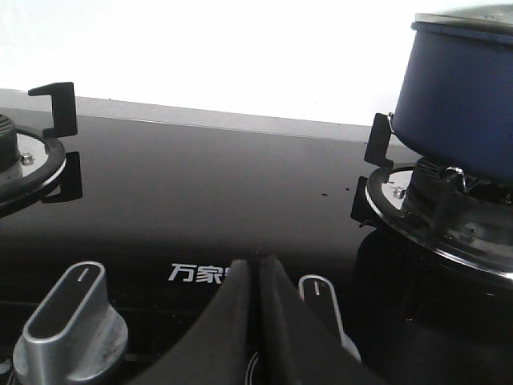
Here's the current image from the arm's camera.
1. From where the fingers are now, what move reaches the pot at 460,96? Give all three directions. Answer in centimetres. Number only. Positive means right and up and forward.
(12.9, 3.1, 15.1)
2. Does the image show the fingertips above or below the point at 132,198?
below
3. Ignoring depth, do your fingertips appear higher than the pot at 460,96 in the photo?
no
